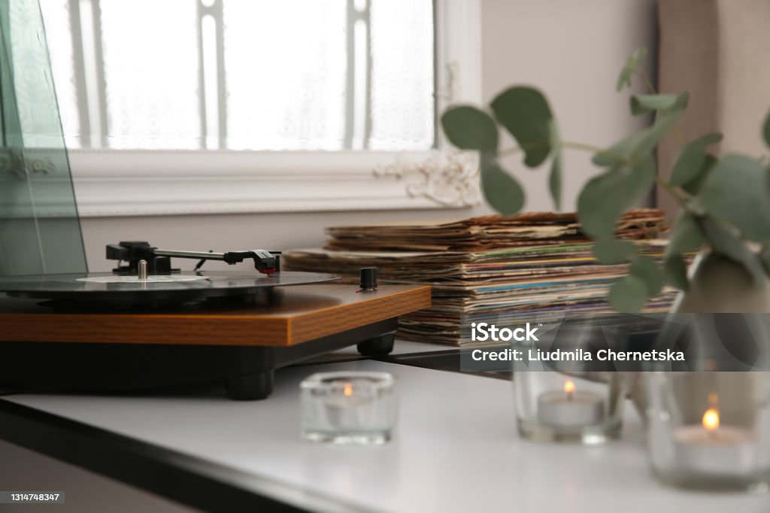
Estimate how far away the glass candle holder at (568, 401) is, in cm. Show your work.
Edges: (514, 403), (623, 409)
True size ≈ 7.8 cm
Size in the image = √((623 - 514)² + (409 - 403)²) = 109 px
Focal length ≈ 880 px
Distance from the camera = focal length × true size / size in the image = 880 × 7.8 / 109 = 63.0 cm
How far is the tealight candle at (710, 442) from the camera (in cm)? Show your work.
Edges: (674, 443), (756, 443)
True size ≈ 4.7 cm
Size in the image = 756 - 674 = 82 px
Distance from the camera = focal length × true size / size in the image = 880 × 4.7 / 82 = 50.4 cm
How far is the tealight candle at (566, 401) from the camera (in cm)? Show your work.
Edges: (536, 404), (604, 404)
True size ≈ 4.9 cm
Size in the image = 604 - 536 = 68 px
Distance from the camera = focal length × true size / size in the image = 880 × 4.9 / 68 = 63.4 cm
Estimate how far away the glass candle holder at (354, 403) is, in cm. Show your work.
Edges: (300, 407), (398, 407)
True size ≈ 7.0 cm
Size in the image = 398 - 300 = 98 px
Distance from the camera = focal length × true size / size in the image = 880 × 7.0 / 98 = 62.9 cm
